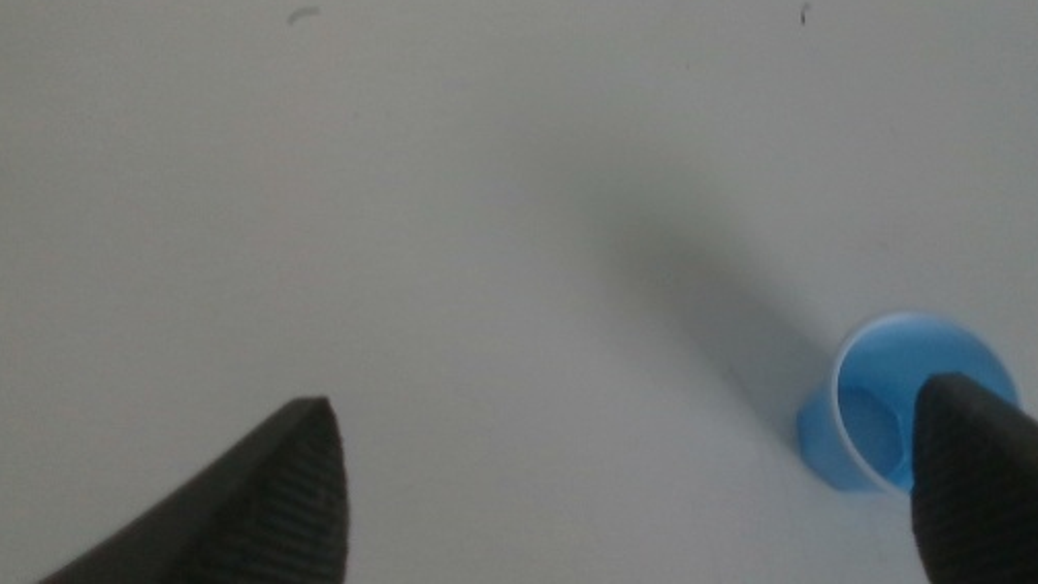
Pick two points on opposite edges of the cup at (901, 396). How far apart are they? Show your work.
Actual span ≈ 8.6 cm
Endpoints: (811, 469), (975, 337)
Span in pixels = √((975 − 811)² + (469 − 337)²) = 211 px
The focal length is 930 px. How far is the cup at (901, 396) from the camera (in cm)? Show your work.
Distance from the camera = focal length × actual span ÷ span in pixels = 930 × 8.6 ÷ 211 = 37.9 cm
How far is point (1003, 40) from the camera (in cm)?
52.1
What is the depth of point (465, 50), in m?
0.47
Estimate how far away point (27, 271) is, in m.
0.39
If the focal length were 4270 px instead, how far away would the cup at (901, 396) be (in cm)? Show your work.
Distance from the camera = focal length × actual span ÷ span in pixels = 4270 × 8.6 ÷ 211 = 174.0 cm
